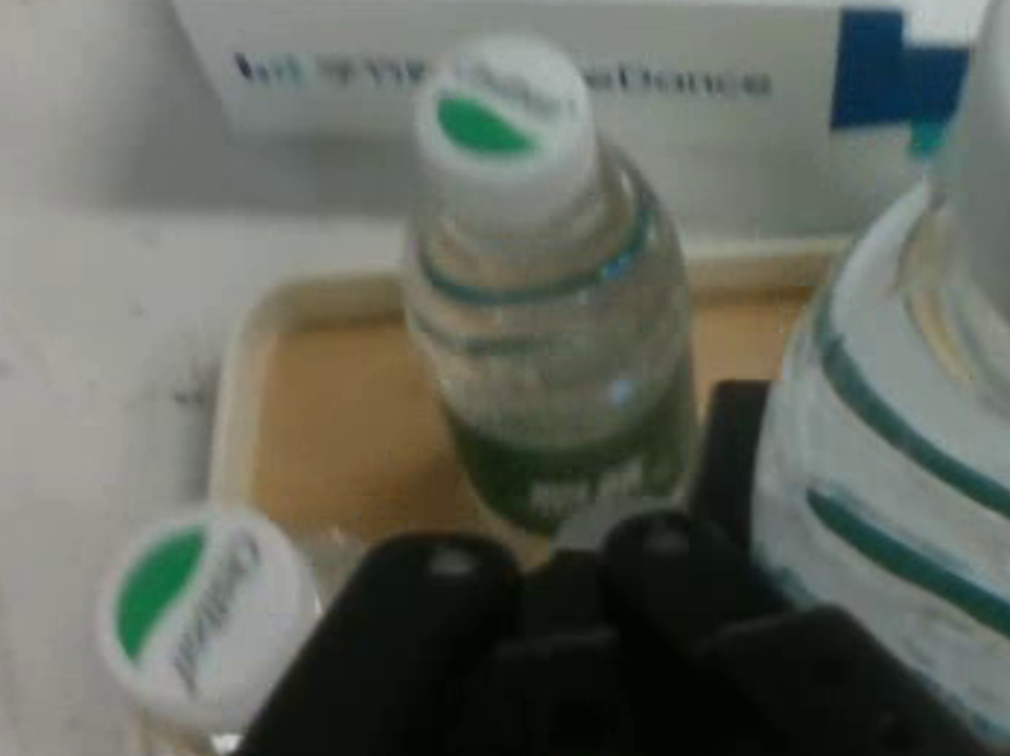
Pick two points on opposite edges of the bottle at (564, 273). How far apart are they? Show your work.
Actual size ≈ 5.7 cm
Edges: (412, 330), (675, 233)
Size in the image = sqrt((675 - 412)^2 + (330 - 233)^2) = 280 px
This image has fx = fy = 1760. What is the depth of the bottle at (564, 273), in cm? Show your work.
Depth = focal length * actual size / size in the image = 1760 * 5.7 / 280 = 35.8 cm
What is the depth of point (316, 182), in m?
0.526
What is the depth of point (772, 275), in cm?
49.5
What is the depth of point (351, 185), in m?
0.525
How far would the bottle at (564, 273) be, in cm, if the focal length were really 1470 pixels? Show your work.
Depth = focal length * actual size / size in the image = 1470 * 5.7 / 280 = 29.9 cm
